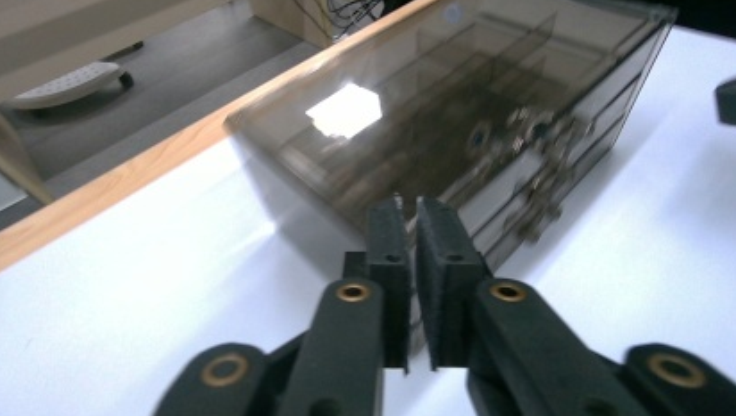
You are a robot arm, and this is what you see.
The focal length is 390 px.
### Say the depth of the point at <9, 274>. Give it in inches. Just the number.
11

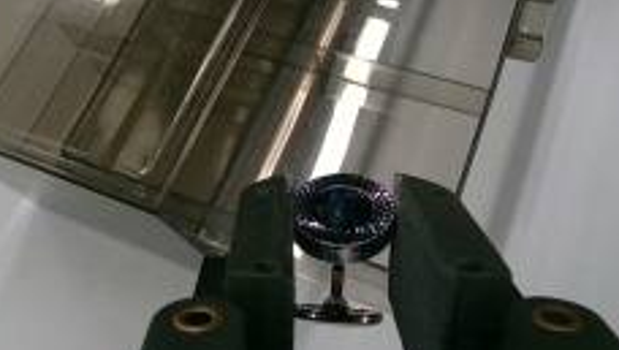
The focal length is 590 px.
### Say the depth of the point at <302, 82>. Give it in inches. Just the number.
10

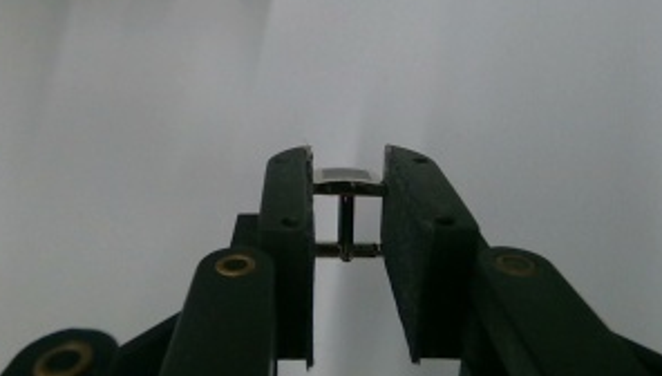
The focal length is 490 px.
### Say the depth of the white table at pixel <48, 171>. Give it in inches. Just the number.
7

